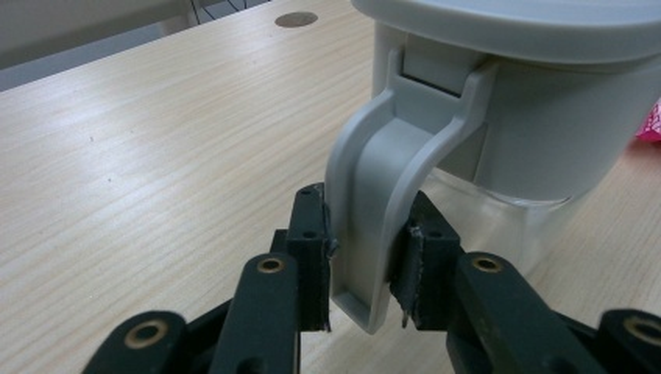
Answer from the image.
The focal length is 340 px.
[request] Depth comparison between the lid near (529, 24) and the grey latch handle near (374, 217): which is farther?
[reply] grey latch handle
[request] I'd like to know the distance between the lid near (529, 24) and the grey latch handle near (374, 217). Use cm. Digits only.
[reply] 4.8
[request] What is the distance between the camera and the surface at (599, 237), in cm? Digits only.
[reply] 15.8
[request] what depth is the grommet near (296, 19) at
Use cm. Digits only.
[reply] 39.2
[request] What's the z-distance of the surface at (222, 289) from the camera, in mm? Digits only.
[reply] 152
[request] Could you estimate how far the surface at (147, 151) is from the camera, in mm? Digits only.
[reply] 226
